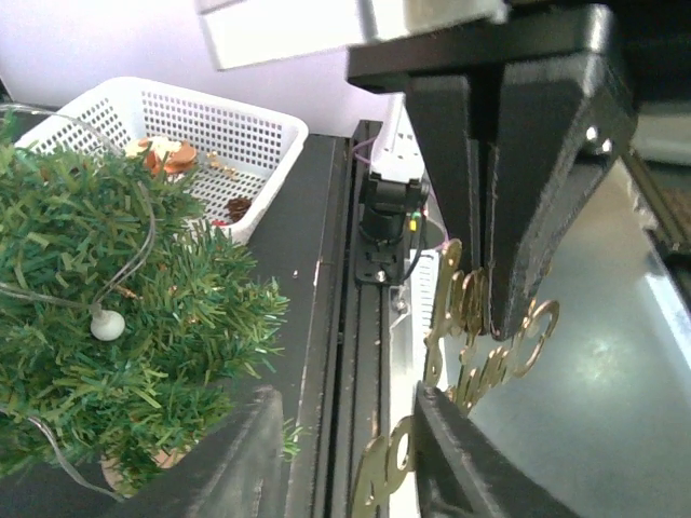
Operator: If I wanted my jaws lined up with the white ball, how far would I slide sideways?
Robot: 121 mm to the left.
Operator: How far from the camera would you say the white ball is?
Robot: 212 mm.
